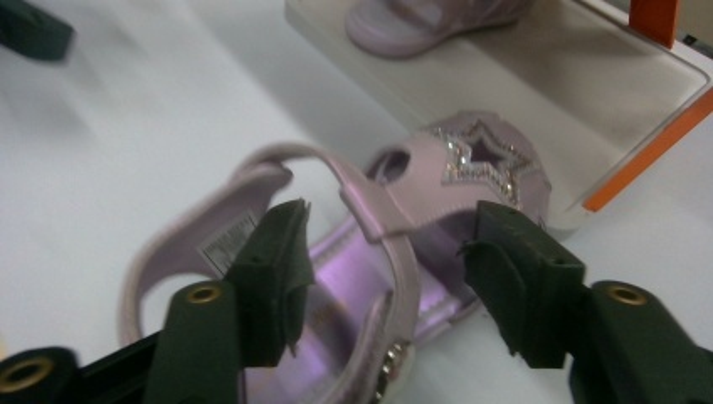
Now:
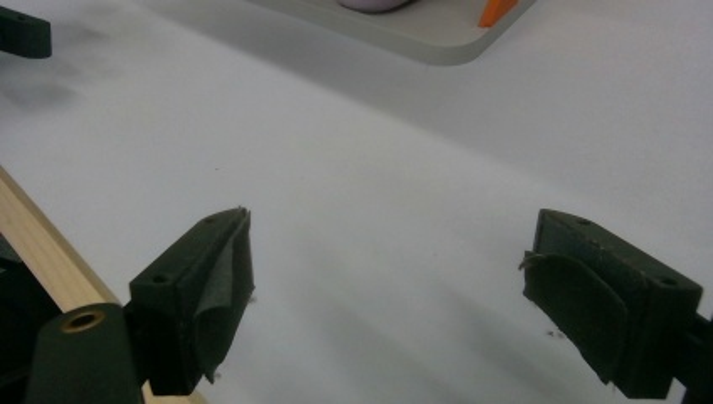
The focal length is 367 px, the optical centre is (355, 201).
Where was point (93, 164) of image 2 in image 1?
[83, 253]
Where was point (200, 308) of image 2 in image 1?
on the gripper
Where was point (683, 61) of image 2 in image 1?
out of view
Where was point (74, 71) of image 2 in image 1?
[90, 85]
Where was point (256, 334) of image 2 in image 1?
out of view
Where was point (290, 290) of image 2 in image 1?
out of view
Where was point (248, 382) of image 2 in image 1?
out of view
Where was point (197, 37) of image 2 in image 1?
[251, 85]
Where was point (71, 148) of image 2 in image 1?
[59, 216]
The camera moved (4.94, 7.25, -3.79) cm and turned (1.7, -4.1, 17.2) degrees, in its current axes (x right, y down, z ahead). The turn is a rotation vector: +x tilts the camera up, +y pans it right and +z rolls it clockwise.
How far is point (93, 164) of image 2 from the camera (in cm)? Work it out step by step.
Same point in image 1: (83, 253)
Lens distortion: small
Corrected for the turn = (83, 253) rotated by (-1.7, 4.1, -17.2) degrees = (147, 333)
Parallax in y = 333 - 164 = 169 px
Pixels from centre = 333 - 201 = 132 px
Depth = (focal length * move down - pixels from centre * move ahead) / parallax = (367 * 7.25 - 132 * (-3.79)) / 169 = (2660.75 - (-500.28)) / 169 = 3161.03 / 169 = 18.7 cm
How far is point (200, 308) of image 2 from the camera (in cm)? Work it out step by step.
Same point in image 1: it moves with the camera, so can't triangulate
Depth ≈ 6.8 cm
